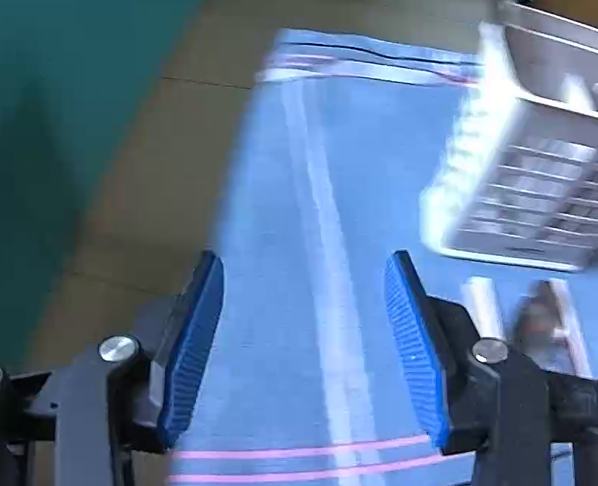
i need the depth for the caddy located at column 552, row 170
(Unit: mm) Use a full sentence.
From the viewpoint of this photo, the caddy located at column 552, row 170 is 247 millimeters away.
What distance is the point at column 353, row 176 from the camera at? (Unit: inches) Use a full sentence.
Relative to the camera, the point at column 353, row 176 sits at a depth of 13.8 inches.
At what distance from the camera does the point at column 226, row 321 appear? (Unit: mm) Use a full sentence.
Relative to the camera, the point at column 226, row 321 sits at a depth of 277 millimeters.
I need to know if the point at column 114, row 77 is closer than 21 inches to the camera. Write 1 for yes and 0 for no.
0
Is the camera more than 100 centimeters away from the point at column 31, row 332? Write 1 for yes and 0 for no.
0
